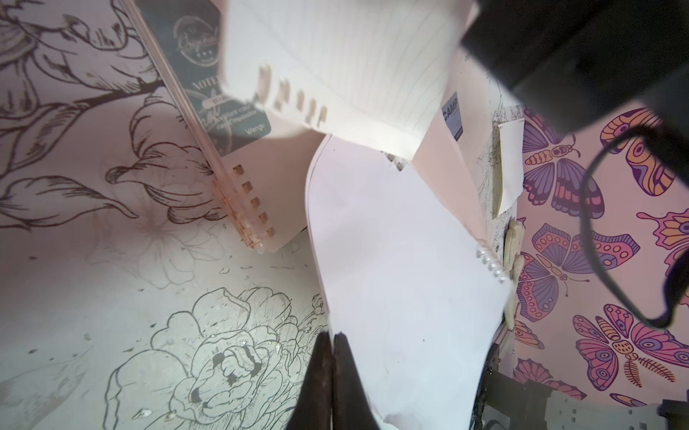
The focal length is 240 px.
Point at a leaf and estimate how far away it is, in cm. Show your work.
Position in the image: (46, 200)
Edges: (64, 177), (68, 220)
Size in pixels = √((68 − 64)² + (220 − 177)²) = 43 px
Actual size ≈ 1.6 cm
Depth = focal length × actual size ÷ size in pixels = 240 × 1.6 ÷ 43 = 8.9 cm
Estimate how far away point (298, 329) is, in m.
0.175
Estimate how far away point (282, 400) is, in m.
0.171
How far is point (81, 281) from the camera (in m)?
0.099
